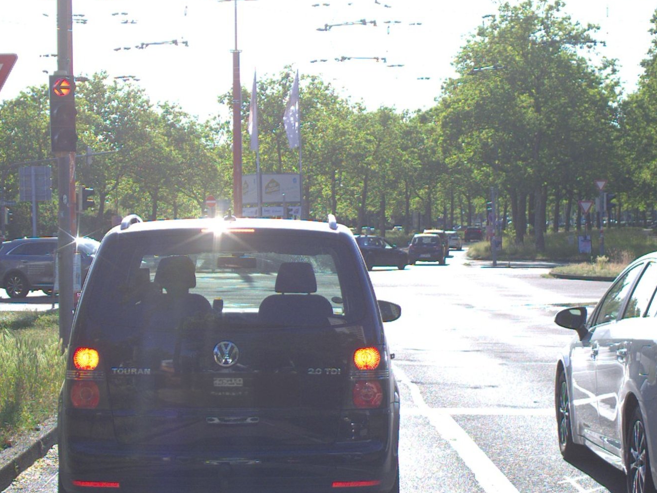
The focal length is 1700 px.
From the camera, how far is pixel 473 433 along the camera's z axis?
13.5 m

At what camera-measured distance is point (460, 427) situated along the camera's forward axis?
545 inches

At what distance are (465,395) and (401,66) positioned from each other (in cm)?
2284

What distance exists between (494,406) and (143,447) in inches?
316

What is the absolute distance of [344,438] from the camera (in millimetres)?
7927

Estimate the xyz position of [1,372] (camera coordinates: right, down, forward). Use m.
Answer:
(-2.61, 1.00, 13.46)

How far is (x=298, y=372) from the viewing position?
26.1 feet

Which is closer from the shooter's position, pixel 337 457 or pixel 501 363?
pixel 337 457

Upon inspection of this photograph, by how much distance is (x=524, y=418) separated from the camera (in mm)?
14675

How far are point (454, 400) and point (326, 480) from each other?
845 centimetres

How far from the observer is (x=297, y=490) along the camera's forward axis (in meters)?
7.92

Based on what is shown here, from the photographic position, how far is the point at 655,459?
918 centimetres

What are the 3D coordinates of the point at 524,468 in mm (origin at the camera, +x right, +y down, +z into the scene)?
(1314, 1481, 11423)

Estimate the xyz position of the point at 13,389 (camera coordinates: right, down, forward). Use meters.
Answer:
(-2.56, 1.15, 13.70)

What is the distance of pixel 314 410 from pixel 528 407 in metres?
7.85

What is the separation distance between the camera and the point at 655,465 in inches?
360

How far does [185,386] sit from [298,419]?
0.64 meters

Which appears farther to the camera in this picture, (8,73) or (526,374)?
(526,374)

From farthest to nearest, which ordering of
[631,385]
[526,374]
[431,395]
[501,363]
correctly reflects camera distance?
[501,363] → [526,374] → [431,395] → [631,385]

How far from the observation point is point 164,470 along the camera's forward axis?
7892mm

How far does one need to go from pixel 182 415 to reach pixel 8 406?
17.6 ft

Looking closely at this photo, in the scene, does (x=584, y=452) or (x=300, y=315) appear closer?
(x=300, y=315)

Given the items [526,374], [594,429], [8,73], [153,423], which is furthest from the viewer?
[526,374]
